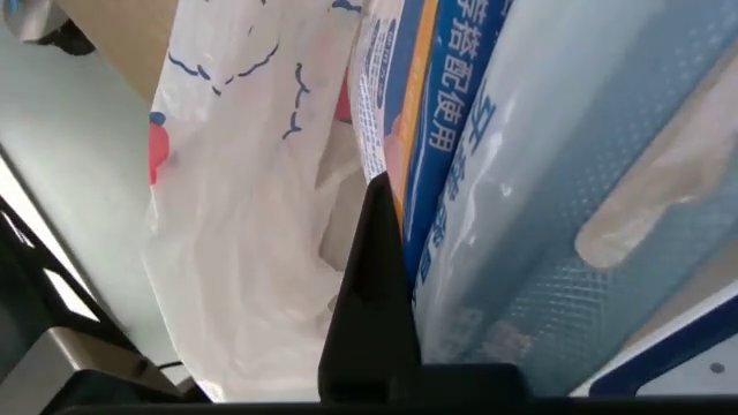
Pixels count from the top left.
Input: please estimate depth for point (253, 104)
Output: That's 0.175 metres.
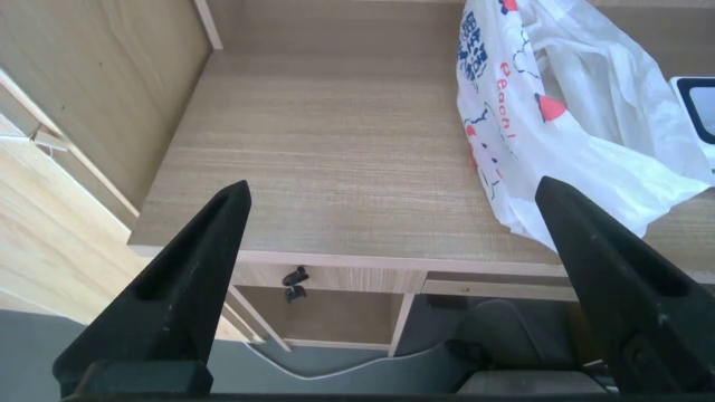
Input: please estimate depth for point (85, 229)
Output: That's 0.441 metres.
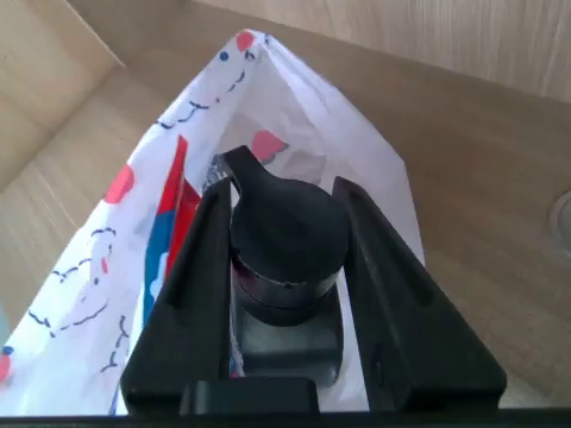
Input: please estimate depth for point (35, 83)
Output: That's 0.506 metres.
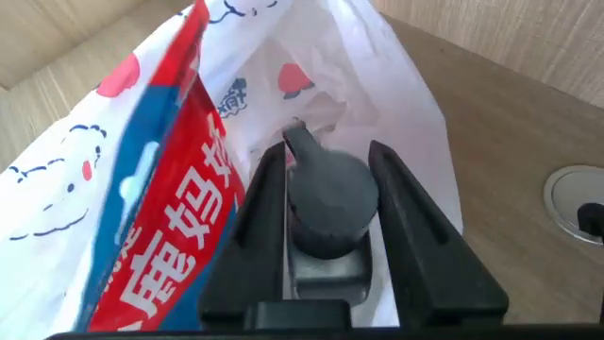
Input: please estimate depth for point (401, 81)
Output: That's 0.175 metres.
